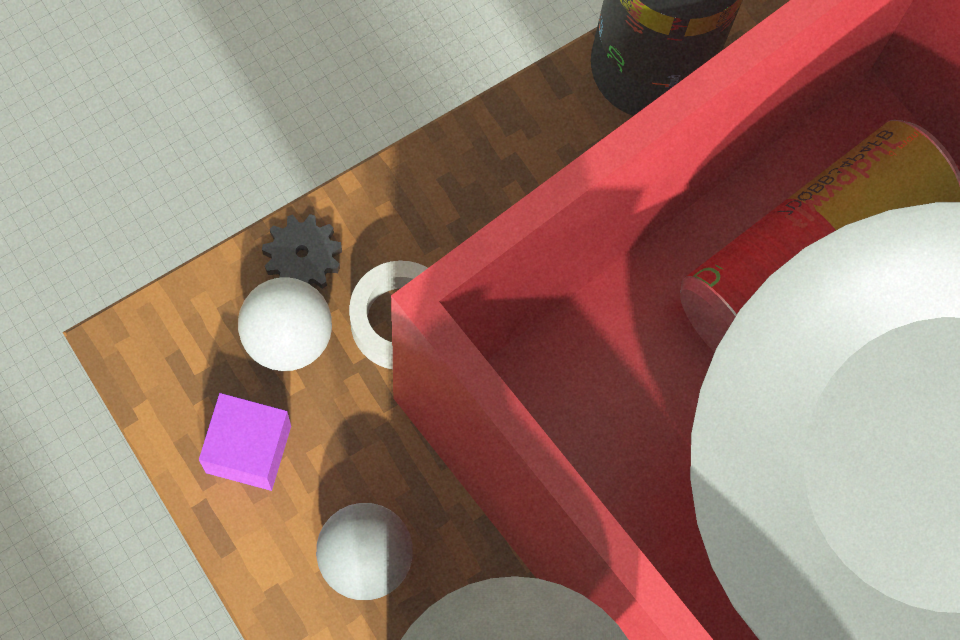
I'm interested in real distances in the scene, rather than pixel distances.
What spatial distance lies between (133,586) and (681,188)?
1.054 meters

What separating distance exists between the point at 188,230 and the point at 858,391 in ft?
3.975

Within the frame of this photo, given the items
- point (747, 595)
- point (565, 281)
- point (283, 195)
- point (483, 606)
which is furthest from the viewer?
point (283, 195)

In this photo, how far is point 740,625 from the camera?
2.733 feet

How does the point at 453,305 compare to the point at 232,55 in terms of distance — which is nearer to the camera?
the point at 453,305

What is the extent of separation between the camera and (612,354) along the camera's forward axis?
86.5 centimetres

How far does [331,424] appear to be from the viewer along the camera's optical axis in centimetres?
85.3

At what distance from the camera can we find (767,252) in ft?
2.714

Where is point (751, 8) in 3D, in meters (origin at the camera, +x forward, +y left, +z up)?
(0.919, -0.135, 0.155)

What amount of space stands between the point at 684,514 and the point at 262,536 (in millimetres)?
193

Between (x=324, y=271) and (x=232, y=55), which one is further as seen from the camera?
(x=232, y=55)

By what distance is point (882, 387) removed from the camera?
72.2cm

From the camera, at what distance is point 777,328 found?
72.1cm

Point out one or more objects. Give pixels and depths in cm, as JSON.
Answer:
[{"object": "ball", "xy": [284, 324], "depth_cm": 82.2}, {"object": "gear", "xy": [307, 242], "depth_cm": 86.9}]

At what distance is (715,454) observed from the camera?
72.1 cm

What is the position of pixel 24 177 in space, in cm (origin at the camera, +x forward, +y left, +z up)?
(185.4, 45.8, 14.3)

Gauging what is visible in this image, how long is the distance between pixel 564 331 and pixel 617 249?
4.7 centimetres

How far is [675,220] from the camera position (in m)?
0.884
